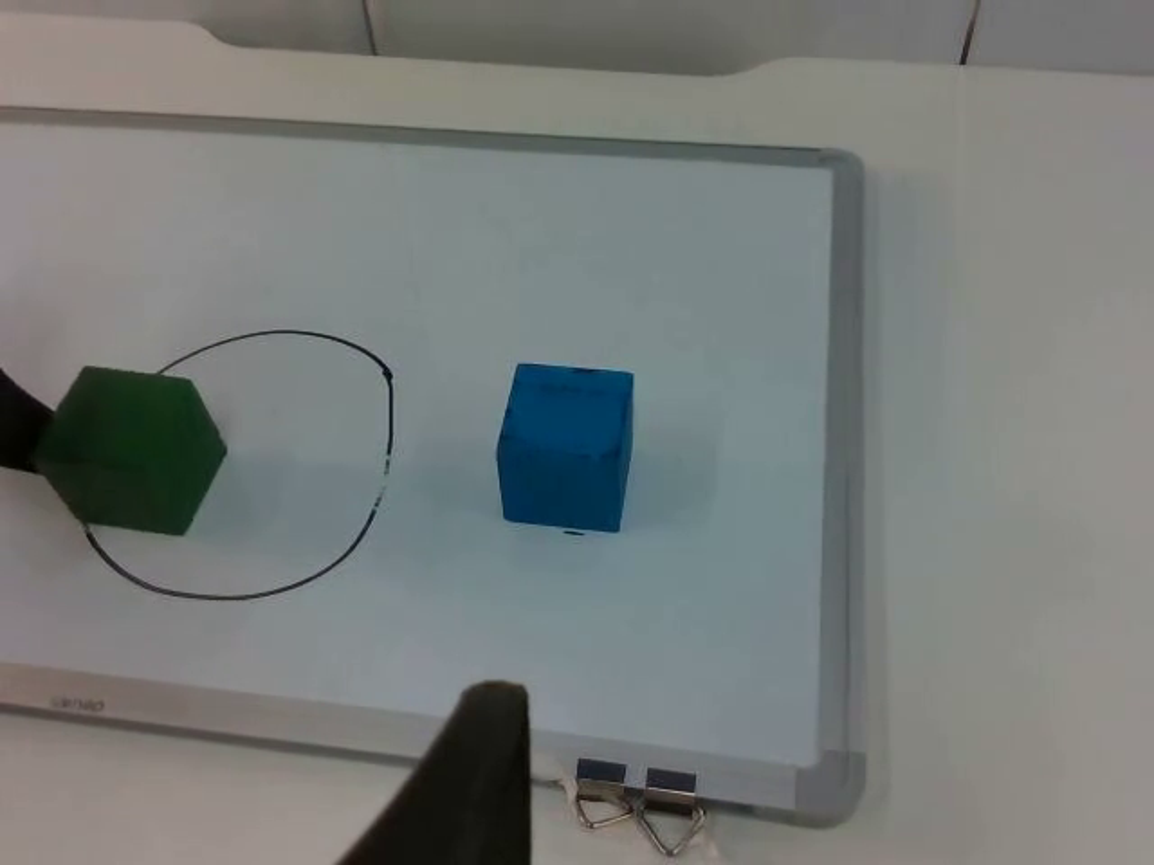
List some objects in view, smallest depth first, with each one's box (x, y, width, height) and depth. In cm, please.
- blue cube: [498, 364, 135, 168], 43.6 cm
- whiteboard: [0, 117, 837, 651], 43.8 cm

